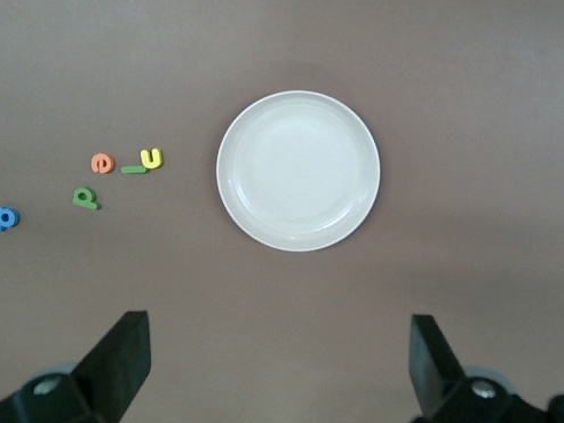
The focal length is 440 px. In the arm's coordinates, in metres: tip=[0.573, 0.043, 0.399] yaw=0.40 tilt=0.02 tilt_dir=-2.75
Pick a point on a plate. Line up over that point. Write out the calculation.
Plate: at (299, 167)
Going straight down, the gripper lands at: (309, 173)
Gap right in the image: about -0.013 m
Gap up in the image: about 0.008 m
Image right, in the arm's axes = (cos(yaw), sin(yaw)) = (cos(0.40), sin(0.40)) = (0.921, 0.389)
Image up, in the arm's axes = (-sin(yaw), cos(yaw)) = (-0.389, 0.921)
Move = gap right * image right + gap up * image up = -0.013 * (0.921, 0.389) + 0.008 * (-0.389, 0.921) = (-0.015, 0.002) m
Goal = tip + move = (0.573, 0.043) + (-0.015, 0.002) = (0.558, 0.045) m
Length of the move = sqrt((-0.015)^2 + 0.002^2) = 0.015 m
Lined up before the move (within 0.02 m)? 0.015 < 0.02, so yes
